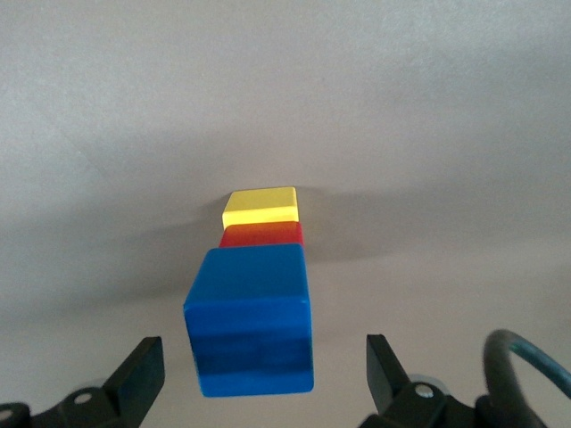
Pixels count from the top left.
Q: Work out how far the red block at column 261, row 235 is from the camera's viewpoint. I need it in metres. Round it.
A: 0.21
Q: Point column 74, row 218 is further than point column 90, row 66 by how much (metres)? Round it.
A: 0.04
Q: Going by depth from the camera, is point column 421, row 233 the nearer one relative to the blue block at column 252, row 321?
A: no
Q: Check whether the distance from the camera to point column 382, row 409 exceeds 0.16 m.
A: no
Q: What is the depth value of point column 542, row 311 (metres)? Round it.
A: 0.31
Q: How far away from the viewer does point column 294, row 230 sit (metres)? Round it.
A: 0.21
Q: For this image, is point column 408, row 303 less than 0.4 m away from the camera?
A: yes
